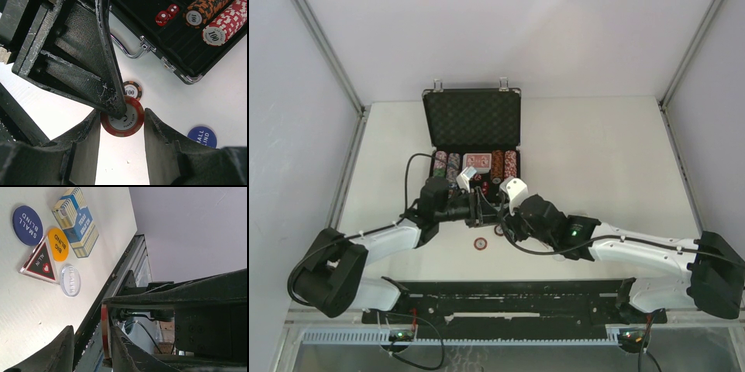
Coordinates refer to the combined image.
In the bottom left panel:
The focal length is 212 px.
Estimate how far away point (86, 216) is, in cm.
35.3
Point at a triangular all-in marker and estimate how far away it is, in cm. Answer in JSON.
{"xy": [40, 264], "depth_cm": 28.0}
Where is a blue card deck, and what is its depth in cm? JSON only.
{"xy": [76, 214], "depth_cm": 32.7}
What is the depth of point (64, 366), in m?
0.089
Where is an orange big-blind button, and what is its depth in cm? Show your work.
Pixel: (58, 244)
Edge pixels: (54, 228), (63, 260)
Apparent span = √((63 - 54)² + (260 - 228)²) = 33 px
Actual span ≈ 4.9 cm
Distance = focal length × actual span / apparent span = 212 × 4.9 / 33 = 31.5 cm
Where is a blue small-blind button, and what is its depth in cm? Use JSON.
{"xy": [27, 218], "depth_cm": 26.2}
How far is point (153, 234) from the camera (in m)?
0.726
